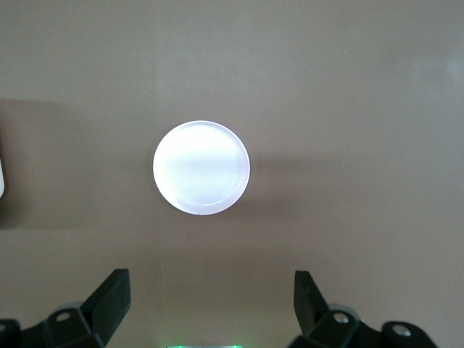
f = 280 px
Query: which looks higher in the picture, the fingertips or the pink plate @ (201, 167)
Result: the pink plate @ (201, 167)
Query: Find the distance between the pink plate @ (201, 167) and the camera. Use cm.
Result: about 55 cm
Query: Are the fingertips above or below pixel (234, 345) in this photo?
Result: above
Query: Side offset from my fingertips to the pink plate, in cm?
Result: left: 5 cm
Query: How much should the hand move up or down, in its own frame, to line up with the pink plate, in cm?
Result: up: 3 cm
